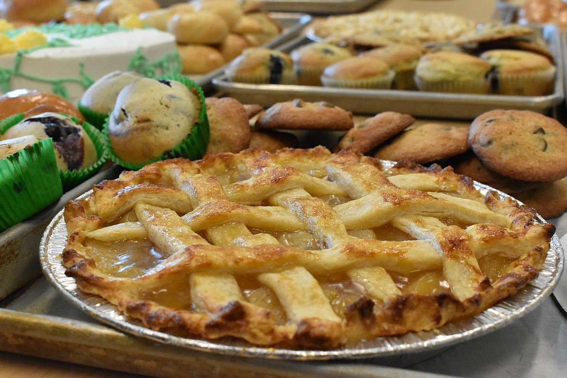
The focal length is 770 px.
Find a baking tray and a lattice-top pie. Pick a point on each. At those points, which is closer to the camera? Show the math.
Baking tray: at (402, 99), depth: about 64.7 cm
Lattice-top pie: at (297, 246), depth: about 40.5 cm
Comparison: 40.5 < 64.7
Closer: lattice-top pie
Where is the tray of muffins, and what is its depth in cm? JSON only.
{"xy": [408, 72], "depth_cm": 73.0}
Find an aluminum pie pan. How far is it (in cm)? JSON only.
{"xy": [349, 352], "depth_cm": 35.1}
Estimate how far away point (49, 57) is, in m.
0.692
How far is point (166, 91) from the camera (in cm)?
52.7
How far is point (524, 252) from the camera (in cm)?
39.9
